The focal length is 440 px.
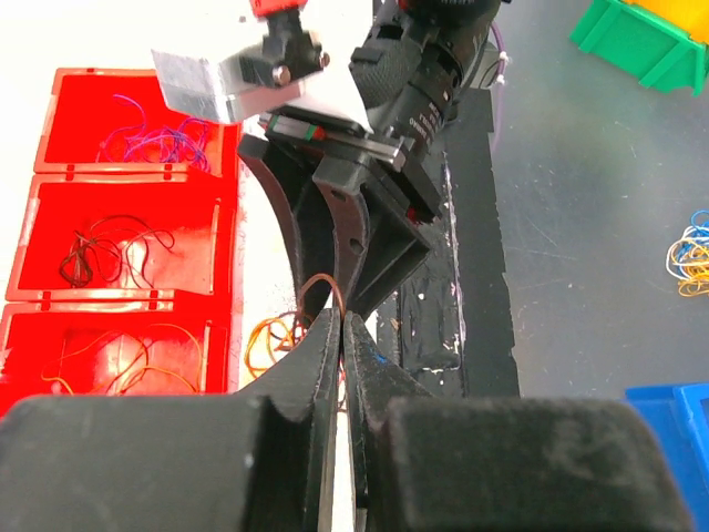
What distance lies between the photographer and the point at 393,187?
0.19 metres

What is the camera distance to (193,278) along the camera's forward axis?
0.45 metres

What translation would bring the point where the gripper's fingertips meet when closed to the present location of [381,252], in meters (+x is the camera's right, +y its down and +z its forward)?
(0.021, -0.028, 0.086)

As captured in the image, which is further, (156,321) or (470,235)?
(470,235)

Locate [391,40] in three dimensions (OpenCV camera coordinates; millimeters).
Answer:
(22, -109, 206)

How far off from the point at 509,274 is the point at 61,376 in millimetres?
459

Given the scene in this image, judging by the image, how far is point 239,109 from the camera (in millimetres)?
138

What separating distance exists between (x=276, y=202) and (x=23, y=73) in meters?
0.50

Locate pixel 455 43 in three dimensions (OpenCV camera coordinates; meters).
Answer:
(0.053, -0.109, 0.207)

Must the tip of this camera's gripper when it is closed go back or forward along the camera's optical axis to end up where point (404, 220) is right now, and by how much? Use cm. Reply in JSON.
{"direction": "forward", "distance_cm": 6.5}

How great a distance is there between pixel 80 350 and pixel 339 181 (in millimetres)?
366

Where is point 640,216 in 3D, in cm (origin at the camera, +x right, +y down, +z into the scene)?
(34.6, -6.2, 50.3)

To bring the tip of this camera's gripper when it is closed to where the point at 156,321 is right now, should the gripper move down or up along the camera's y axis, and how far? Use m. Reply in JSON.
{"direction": "down", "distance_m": 0.028}

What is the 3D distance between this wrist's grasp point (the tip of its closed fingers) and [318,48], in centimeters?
9.5

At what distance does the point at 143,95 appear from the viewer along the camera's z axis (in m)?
0.45

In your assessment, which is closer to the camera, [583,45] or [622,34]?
[622,34]

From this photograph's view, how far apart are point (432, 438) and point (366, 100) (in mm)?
189

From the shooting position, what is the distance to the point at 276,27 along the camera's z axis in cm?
13.6

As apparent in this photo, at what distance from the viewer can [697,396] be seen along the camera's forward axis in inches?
13.05

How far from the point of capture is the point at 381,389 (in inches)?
3.23

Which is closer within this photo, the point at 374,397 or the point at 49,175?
the point at 374,397

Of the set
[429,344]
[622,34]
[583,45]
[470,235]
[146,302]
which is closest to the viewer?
[146,302]

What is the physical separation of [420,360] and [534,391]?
11.9cm

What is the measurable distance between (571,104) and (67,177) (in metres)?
0.58

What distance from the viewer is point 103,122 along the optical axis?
48.0 cm

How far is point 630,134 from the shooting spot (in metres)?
0.54

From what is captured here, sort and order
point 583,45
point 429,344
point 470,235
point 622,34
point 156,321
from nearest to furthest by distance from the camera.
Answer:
1. point 156,321
2. point 429,344
3. point 470,235
4. point 622,34
5. point 583,45
